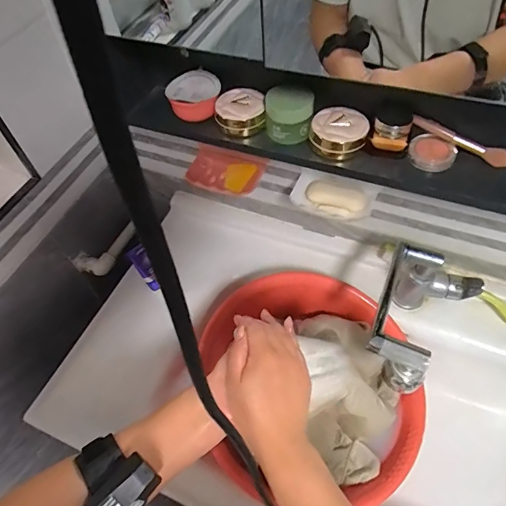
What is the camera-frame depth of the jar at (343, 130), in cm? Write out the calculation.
Edges: (309, 131), (369, 131)
True size across the view ≈ 8.1 cm
Apparent size = 369 − 309 = 60 px
Focal length ≈ 400 px
Distance from the camera = focal length × true size / apparent size = 400 × 8.1 / 60 = 54.0 cm
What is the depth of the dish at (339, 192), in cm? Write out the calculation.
Edges: (293, 187), (372, 206)
True size across the view ≈ 13.5 cm
Apparent size = √((372 − 293)² + (206 − 187)²) = 81 px
Distance from the camera = focal length × true size / apparent size = 400 × 13.5 / 81 = 66.7 cm
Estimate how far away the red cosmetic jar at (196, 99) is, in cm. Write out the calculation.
Edges: (164, 92), (220, 92)
True size across the view ≈ 8.3 cm
Apparent size = 220 − 164 = 56 px
Distance from the camera = focal length × true size / apparent size = 400 × 8.3 / 56 = 59.3 cm
